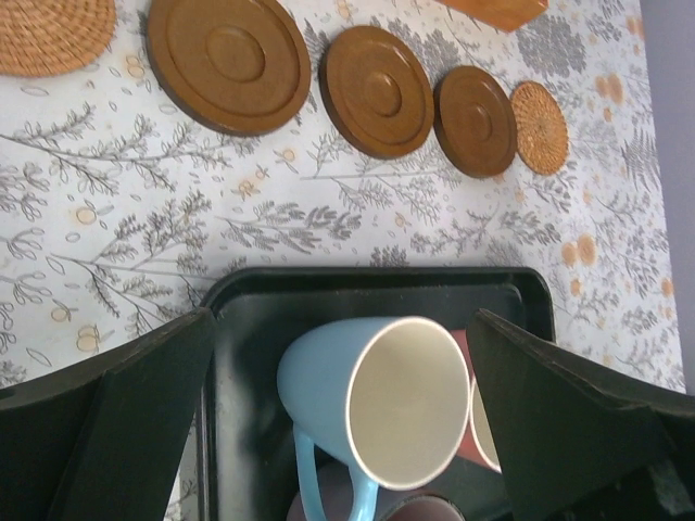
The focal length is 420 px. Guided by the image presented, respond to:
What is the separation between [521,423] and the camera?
0.349 feet

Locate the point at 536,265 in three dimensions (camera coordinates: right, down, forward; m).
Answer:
(0.200, -0.001, 0.449)

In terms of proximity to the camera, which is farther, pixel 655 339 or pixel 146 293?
pixel 655 339

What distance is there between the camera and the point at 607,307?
52.2cm

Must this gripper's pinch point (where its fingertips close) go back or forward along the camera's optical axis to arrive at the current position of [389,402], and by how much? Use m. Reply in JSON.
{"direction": "forward", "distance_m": 0.108}

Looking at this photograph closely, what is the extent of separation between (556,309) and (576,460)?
42.2 cm

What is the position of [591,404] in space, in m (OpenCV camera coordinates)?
(0.044, 0.025, 0.076)

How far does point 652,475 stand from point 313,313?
0.808 ft

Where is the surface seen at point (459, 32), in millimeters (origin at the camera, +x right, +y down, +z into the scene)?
(110, -234, 418)

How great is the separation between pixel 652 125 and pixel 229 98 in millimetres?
679

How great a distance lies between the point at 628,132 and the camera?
60.3 cm

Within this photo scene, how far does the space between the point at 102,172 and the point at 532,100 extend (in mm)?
434

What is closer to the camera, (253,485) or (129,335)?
(129,335)

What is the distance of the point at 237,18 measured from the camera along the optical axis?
0.28m

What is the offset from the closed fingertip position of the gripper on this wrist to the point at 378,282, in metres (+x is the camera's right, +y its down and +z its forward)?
(0.025, -0.006, 0.170)

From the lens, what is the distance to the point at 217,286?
0.24m

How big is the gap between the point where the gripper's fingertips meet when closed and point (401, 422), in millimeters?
123

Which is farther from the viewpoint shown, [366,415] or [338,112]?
[338,112]

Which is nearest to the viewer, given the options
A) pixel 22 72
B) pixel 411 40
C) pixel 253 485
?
pixel 22 72

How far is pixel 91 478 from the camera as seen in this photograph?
0.260ft

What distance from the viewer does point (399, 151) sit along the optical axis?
0.34 m

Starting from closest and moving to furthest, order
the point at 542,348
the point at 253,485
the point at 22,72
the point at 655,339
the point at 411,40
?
the point at 542,348
the point at 22,72
the point at 253,485
the point at 411,40
the point at 655,339

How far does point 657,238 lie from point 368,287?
1.776ft

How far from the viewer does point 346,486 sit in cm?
24.8

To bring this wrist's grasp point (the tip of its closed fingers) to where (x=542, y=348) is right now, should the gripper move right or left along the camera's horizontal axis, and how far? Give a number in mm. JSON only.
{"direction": "right", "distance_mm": 52}

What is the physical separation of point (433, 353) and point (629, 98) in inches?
23.90

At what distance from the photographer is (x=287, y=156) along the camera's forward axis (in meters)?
0.30
